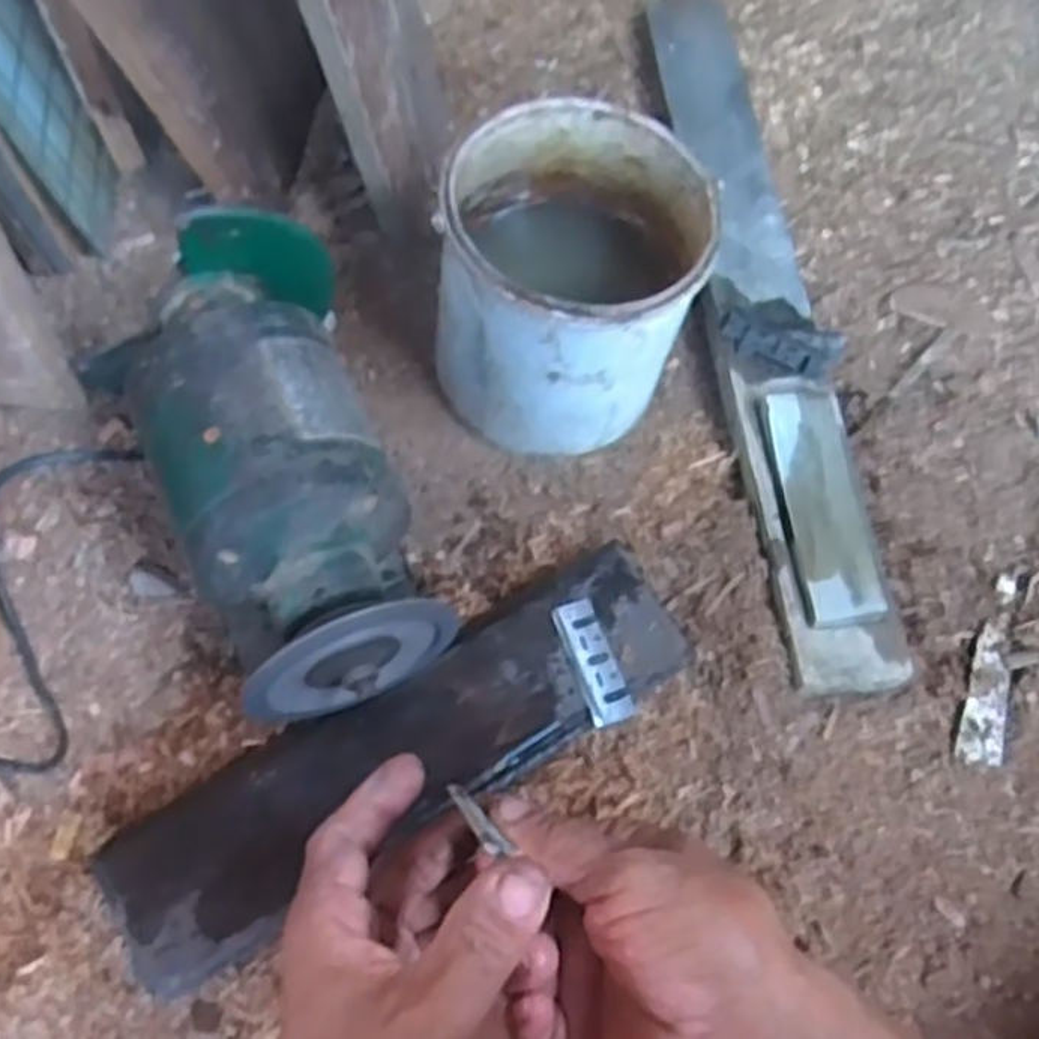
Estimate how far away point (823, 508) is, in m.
0.73
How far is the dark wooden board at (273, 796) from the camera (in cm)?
65.8
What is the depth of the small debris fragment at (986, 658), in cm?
72.9
